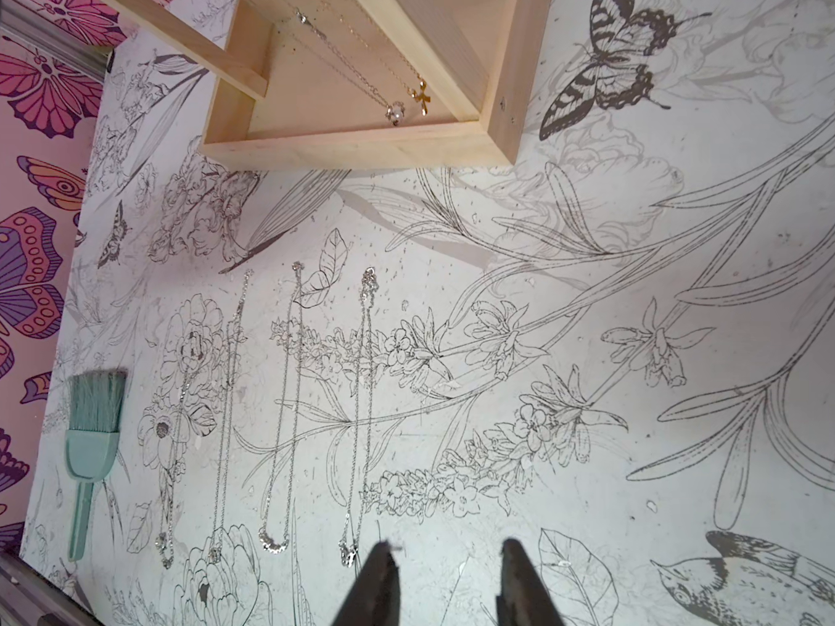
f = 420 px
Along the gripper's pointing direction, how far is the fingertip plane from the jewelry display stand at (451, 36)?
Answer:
17cm
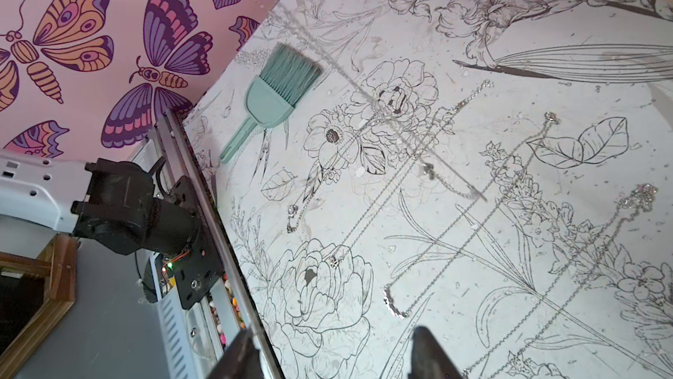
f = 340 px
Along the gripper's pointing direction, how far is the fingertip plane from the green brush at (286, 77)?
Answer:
44cm
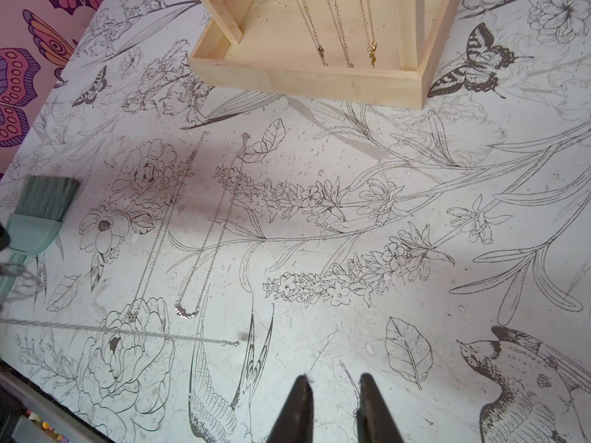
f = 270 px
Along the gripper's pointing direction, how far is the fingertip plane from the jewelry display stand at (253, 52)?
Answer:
37cm
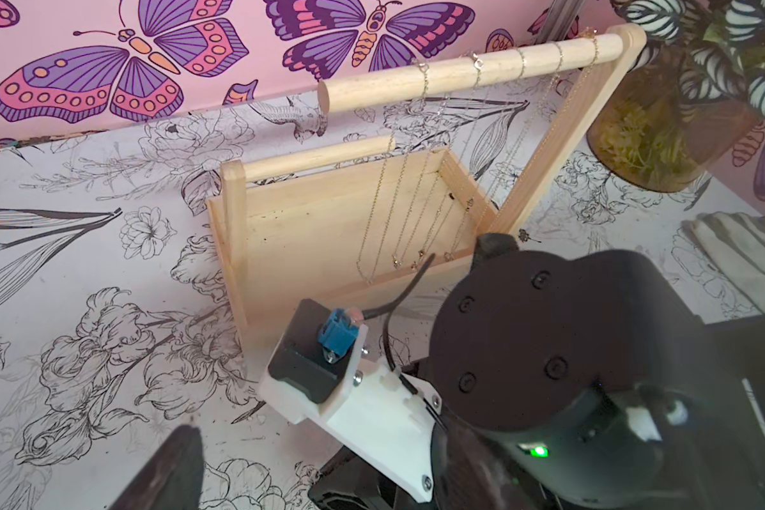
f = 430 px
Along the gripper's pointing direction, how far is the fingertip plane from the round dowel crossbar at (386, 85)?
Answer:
19cm
